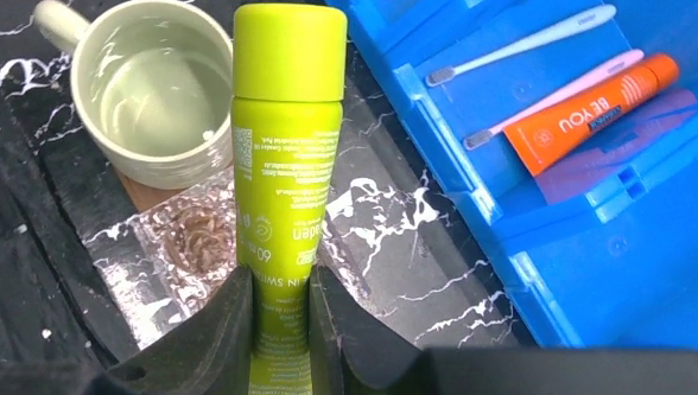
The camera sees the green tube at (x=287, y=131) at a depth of 4.7 inches.
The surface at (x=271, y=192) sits 4.9 inches from the camera.
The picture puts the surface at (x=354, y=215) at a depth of 15.9 inches.
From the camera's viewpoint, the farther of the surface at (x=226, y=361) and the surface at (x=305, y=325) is the surface at (x=305, y=325).
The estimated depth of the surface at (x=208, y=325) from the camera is 3.8 inches.
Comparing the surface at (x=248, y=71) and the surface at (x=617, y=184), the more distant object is the surface at (x=617, y=184).
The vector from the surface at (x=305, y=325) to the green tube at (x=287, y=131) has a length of 2.1 inches.
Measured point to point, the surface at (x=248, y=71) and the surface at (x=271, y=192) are 1.1 inches apart.
